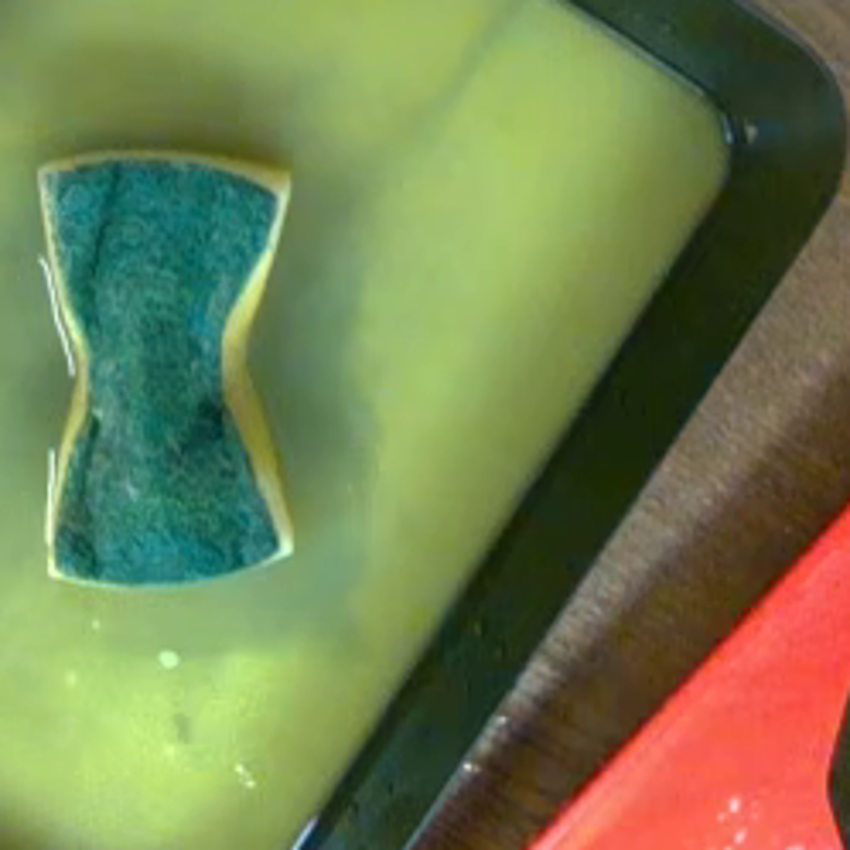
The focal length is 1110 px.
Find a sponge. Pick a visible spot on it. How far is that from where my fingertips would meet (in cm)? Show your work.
Where the fingertips would meet: pixel (285, 744), depth: about 9.5 cm
Sponge: pixel (162, 216), depth: about 23.0 cm
Ahead = object depth - fingertip depth = 23.0 - 9.5 = 13.5 cm
Right of the fingertips: about -2.7 cm
Down from the fingertips: about -6.2 cm
Total distance = sqrt(ahead^2 + right^2 + down^2) = sqrt(13.5^2 + (-2.7)^2 + (-6.2)^2) = 15.1 cm
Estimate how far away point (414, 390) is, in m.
0.265
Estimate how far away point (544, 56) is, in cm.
25.8
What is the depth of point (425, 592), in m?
0.271
